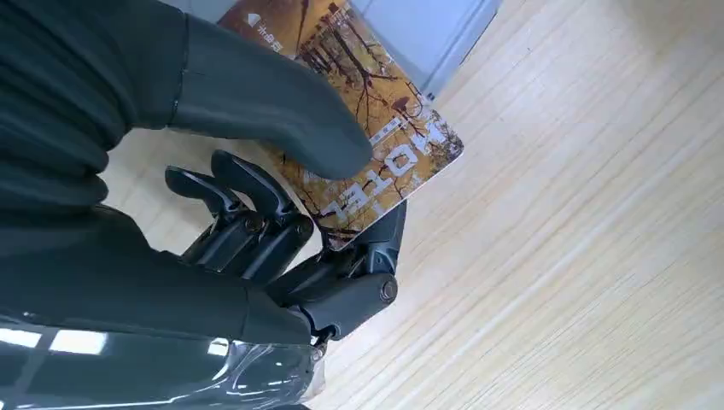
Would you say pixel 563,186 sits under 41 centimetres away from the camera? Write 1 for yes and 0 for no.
1
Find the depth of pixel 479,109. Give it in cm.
I'd say 18.2 centimetres.
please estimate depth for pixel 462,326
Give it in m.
It's about 0.227 metres away.
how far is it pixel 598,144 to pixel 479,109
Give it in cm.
About 7.0 centimetres.
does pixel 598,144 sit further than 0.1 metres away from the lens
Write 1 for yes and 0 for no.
1
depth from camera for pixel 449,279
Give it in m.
The depth is 0.215 metres.
